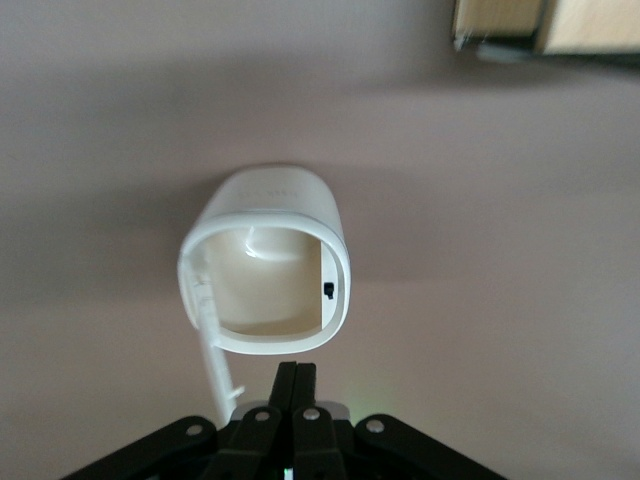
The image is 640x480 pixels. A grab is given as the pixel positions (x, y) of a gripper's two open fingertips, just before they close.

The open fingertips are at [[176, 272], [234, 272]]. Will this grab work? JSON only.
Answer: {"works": true}

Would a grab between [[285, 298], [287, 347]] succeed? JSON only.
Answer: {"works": true}

